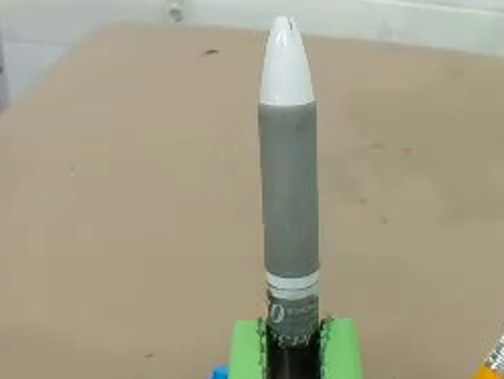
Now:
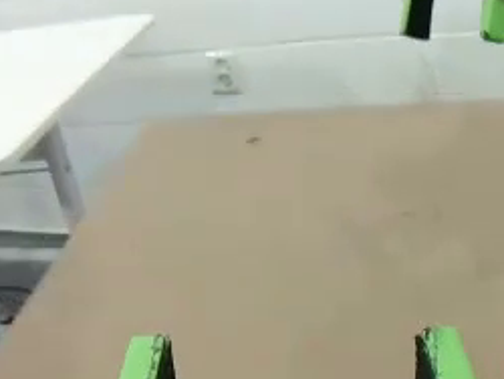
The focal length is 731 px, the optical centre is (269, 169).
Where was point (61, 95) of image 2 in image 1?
out of view
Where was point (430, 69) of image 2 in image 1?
[389, 37]
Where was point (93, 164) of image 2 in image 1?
[28, 83]
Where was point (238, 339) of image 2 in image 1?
[175, 247]
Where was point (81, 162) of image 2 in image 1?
[16, 79]
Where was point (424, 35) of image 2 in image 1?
out of view
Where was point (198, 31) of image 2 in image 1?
out of view
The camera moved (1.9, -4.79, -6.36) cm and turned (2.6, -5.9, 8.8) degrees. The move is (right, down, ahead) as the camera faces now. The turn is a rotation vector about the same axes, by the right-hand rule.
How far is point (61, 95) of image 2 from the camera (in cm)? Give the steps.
Same point in image 1: out of view, so can't triangulate
Estimated depth ≈ 104.7 cm
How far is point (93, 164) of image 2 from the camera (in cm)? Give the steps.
Same point in image 1: (28, 83)
Lens distortion: too large to triangulate
Estimated depth ≈ 217.9 cm
